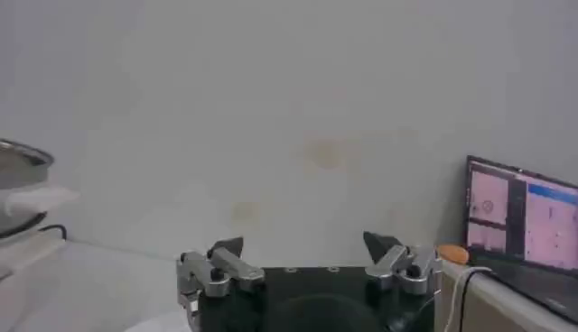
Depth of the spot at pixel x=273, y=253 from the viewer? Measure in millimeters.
698 millimeters
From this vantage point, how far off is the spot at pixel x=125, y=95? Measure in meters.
0.626 meters
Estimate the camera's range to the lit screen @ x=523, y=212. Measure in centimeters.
73.6 centimeters
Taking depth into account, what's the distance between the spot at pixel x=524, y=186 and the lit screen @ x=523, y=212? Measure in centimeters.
6.9 centimeters
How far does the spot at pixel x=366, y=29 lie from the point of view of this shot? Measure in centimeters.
68.1 centimeters
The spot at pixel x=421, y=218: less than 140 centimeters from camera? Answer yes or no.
yes
